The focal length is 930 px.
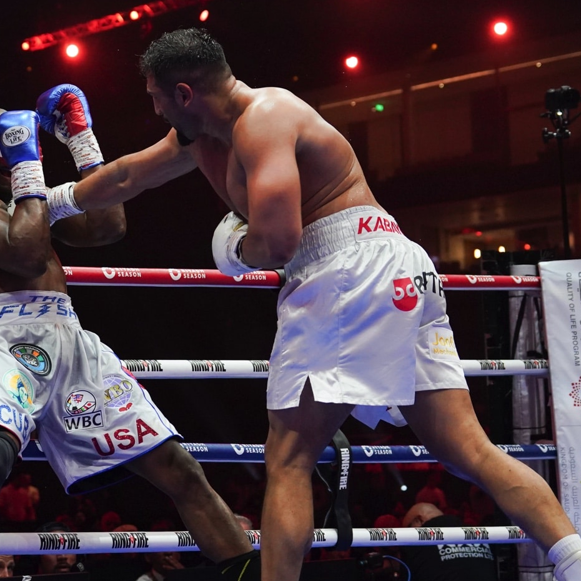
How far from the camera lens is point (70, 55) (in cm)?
924

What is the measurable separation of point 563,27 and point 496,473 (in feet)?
28.6

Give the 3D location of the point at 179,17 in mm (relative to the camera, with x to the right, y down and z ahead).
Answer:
(-1046, -2570, 8859)

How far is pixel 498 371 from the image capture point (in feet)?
9.40

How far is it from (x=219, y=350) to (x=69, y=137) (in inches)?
301

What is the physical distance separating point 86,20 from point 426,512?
20.7 ft

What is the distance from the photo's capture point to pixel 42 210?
2.08 m

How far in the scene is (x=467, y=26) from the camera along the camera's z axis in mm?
9757

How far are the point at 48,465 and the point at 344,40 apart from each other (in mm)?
5256

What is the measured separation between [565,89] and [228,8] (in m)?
5.09

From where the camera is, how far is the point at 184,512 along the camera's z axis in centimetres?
208

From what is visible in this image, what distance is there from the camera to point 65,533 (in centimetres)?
214

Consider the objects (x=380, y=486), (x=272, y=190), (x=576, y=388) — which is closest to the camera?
(x=272, y=190)

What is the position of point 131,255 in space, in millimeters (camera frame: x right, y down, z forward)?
(-1657, -368, 9719)

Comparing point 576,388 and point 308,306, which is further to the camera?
point 576,388

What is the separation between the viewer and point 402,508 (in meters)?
8.24

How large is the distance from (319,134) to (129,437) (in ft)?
2.61

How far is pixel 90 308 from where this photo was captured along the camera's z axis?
9.59 metres

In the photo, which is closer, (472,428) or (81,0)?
(472,428)

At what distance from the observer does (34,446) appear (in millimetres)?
2233

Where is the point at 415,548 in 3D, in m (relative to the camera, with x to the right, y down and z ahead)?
(0.48, 0.98, 3.55)

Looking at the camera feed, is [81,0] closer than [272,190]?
No

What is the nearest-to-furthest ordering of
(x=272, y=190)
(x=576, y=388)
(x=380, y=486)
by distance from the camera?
1. (x=272, y=190)
2. (x=576, y=388)
3. (x=380, y=486)
